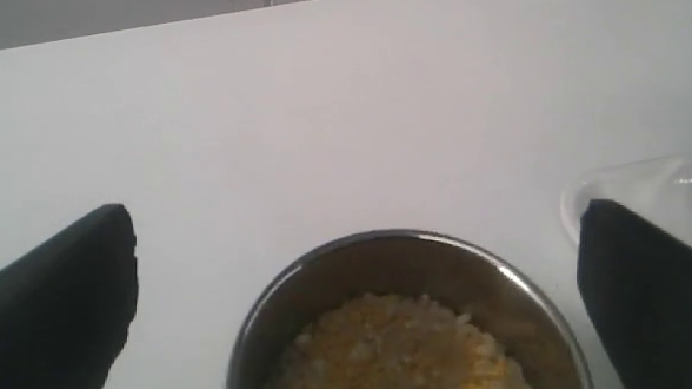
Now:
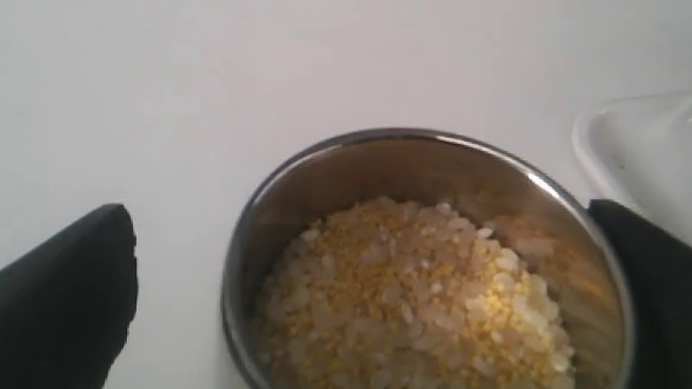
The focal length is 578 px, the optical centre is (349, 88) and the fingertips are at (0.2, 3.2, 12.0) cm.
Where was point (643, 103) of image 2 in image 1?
[628, 170]
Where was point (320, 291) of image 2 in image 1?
out of view
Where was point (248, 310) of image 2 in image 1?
out of view
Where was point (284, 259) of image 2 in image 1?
[280, 366]
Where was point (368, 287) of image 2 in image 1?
[357, 386]
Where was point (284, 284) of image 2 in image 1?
out of view
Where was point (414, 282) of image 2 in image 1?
[399, 377]
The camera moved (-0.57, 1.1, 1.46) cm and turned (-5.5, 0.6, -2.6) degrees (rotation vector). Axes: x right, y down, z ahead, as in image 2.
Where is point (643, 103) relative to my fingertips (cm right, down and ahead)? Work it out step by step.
Match in image 1: (628, 170)
Lens distortion: small
Corrected for the turn = (628, 170) rotated by (5.5, -0.6, 2.6) degrees = (615, 126)
Shift in x = 615 - 643 = -28 px
Pixels from centre = 615 - 349 = 266 px
Depth = (focal length * move right - pixels from centre * move ahead) / shift = (578 * (-0.57) - 266 * 1.46) / (-28) = (-329.46 - 388.36) / (-28) = -717.82 / (-28) = 25.6 cm
Right of the camera = (x - centre x) * depth / focal length = (643 - 349) * 25.6 / 578 = 13.0 cm
Down from the camera = (y - centre y) * depth / focal length = (103 - 88) * 25.6 / 578 = 0.7 cm
Offset = (right, down, depth) - fingertips = (13.0, 0.7, 25.6) - (0.2, 3.2, 12.0) = (12.8, -2.5, 13.6) cm
Between the fingers? no
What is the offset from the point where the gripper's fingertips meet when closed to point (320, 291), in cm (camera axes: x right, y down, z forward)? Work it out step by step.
Match in image 1: out of view, so can't triangulate
Depth ≈ 11.0 cm
Right of the camera = (x - centre x) * depth / focal length = (320 - 349) * 11.0 / 578 = -0.6 cm
Down from the camera = (y - centre y) * depth / focal length = (291 - 88) * 11.0 / 578 = 3.9 cm
Offset = (right, down, depth) - fingertips = (-0.6, 3.9, 11.0) - (0.2, 3.2, 12.0) = (-0.8, 0.7, -1.0) cm
Between the fingers? yes
